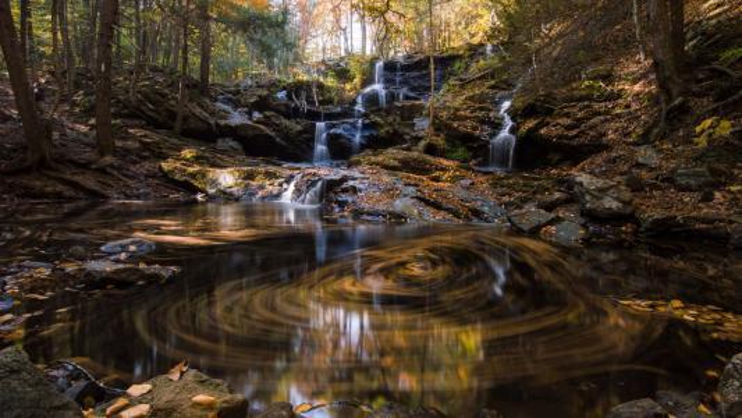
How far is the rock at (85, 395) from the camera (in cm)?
265.4
